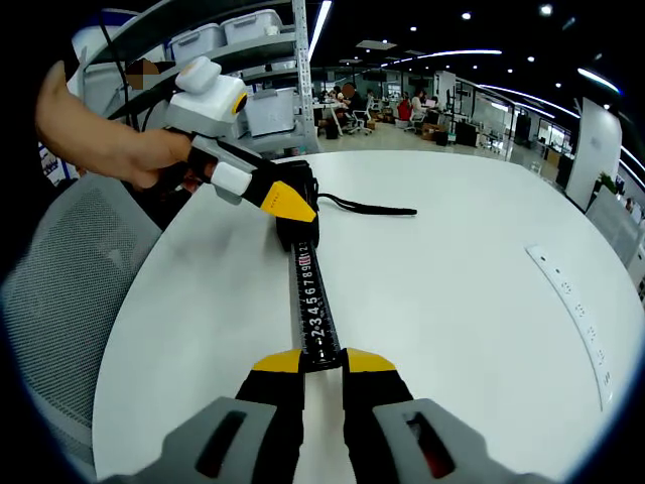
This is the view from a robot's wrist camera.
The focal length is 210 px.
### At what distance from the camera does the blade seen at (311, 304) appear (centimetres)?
14.0

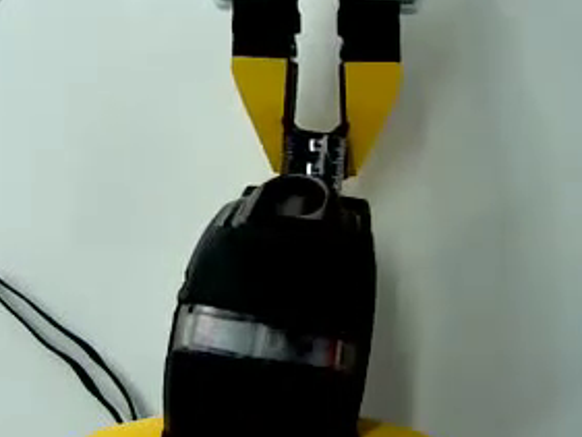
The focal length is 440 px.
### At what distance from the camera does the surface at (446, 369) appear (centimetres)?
15.9

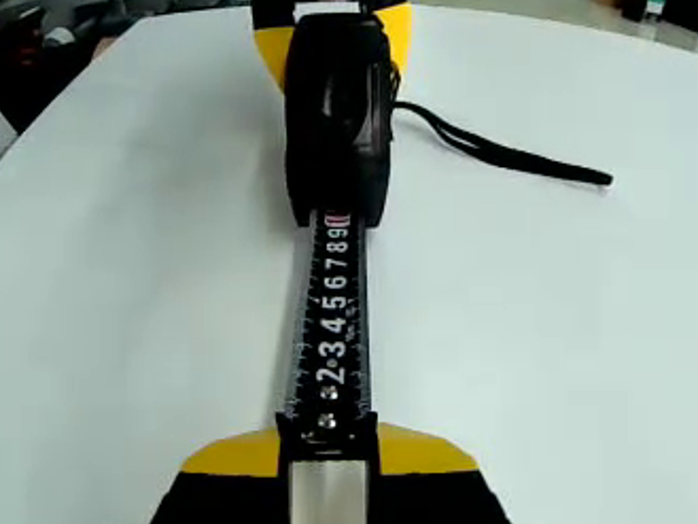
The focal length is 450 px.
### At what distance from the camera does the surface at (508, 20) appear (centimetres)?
44.8

